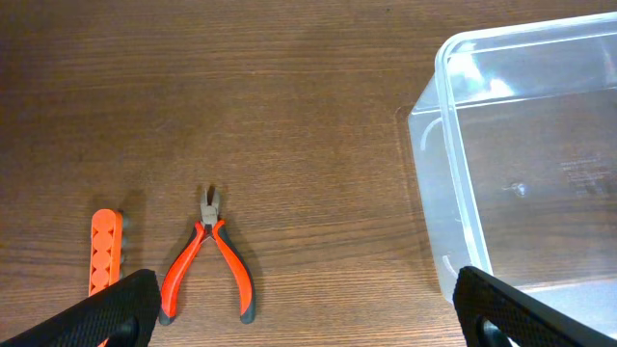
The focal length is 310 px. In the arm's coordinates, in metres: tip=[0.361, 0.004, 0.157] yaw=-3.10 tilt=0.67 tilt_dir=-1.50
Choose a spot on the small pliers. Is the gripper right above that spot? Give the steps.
Small pliers: at (210, 226)
Where the gripper would land: (313, 258)
Offset right in the picture ~ -0.085 m
Offset up in the picture ~ 0.026 m
Picture right, in the arm's axes = (cos(yaw), sin(yaw)) = (cos(-3.10), sin(-3.10)) = (-0.999, -0.042)
Picture up, in the arm's axes = (-sin(yaw), cos(yaw)) = (0.042, -0.999)
Move = offset right * picture right + offset up * picture up = -0.085 * (-0.999, -0.042) + 0.026 * (0.042, -0.999) = (0.086, -0.022) m
Target = tip + move = (0.361, 0.004) + (0.086, -0.022) = (0.447, -0.018) m
Distance to move = sqrt(0.086**2 + (-0.022)**2) = 0.089 m
Lined up (within 0.02 m)? 0.089 >= 0.02, so no
